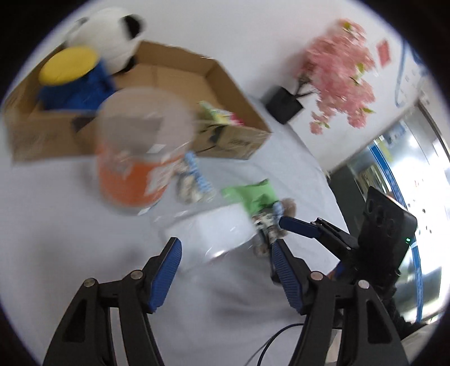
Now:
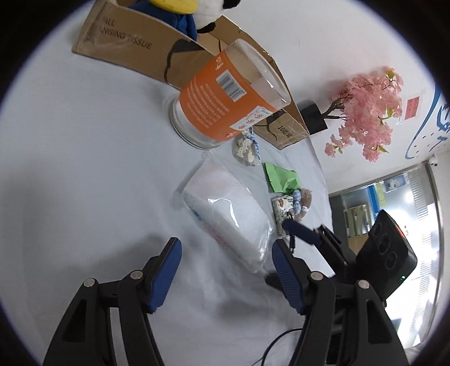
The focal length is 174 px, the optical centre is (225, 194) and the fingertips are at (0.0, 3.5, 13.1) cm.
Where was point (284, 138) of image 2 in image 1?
[243, 148]
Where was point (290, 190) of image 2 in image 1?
[265, 205]
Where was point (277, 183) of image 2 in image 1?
[243, 205]
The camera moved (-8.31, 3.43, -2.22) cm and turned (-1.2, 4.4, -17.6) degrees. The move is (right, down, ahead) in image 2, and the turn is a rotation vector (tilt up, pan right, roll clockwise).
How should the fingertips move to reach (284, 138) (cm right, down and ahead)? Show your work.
In image 1: (243, 148)
Lens distortion: too large to triangulate
Estimated depth: about 31.5 cm
Right of the camera: about 11.5 cm
Down from the camera: about -10.9 cm
From the fingertips = (right, down, depth) - fingertips = (11.5, -10.9, 31.5) - (0.0, 3.5, 13.1) = (11.5, -14.4, 18.4) cm
Between the fingers? no
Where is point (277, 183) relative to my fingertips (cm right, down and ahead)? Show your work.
In image 1: (243, 205)
Lens distortion: small
Without the rotation = (243, 205) rotated by (1.2, -4.4, 17.6) degrees = (226, 204)
Parallax in x = 226 - 277 = -51 px
Pixels from centre = 226 - 225 = 1 px
Depth = (focal length * move right - pixels from centre * move ahead) / parallax = (174 * (-8.31) - 1 * (-2.22)) / (-51) = (-1445.94 - (-2.22)) / (-51) = -1443.72 / (-51) = 28.3 cm
Right of the camera: about 8.8 cm
Down from the camera: about -1.8 cm
From the fingertips = (right, down, depth) - fingertips = (8.8, -1.8, 28.3) - (0.0, 3.5, 13.1) = (8.8, -5.3, 15.2) cm
Between the fingers? no
